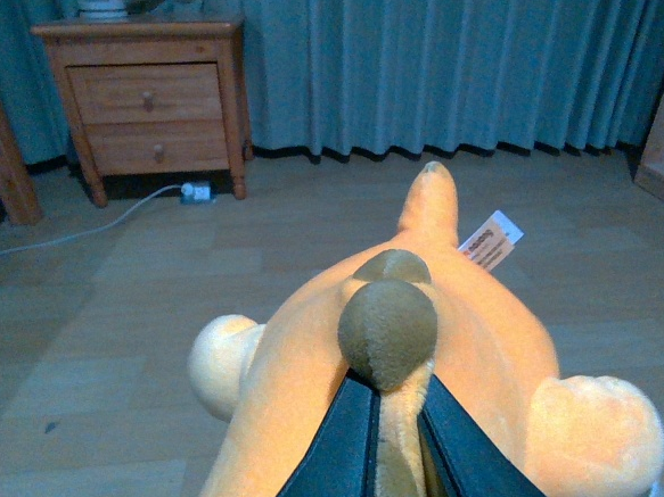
Can you tell me which is farther away, the spot at (34,444) or the spot at (161,349)? Answer: The spot at (161,349)
depth check: the spot at (198,222) beyond the spot at (267,473)? Answer: Yes
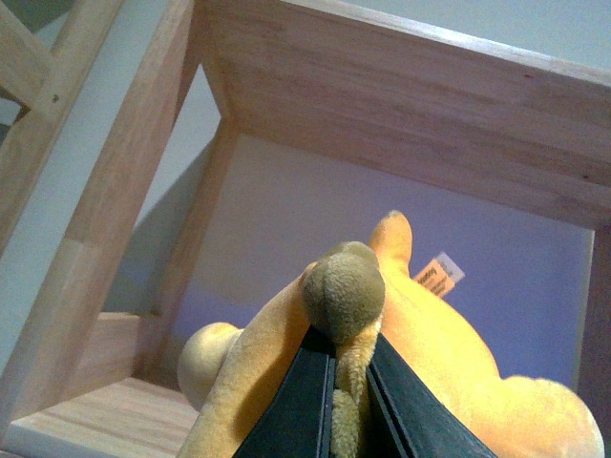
Can you tell me which is farther away, the small soft orange-yellow plush animal located at (421,353) or the wooden shelf located at (95,420)? Answer: The wooden shelf
depth check: the spot at (516,441) beyond the spot at (8,99)? Answer: No
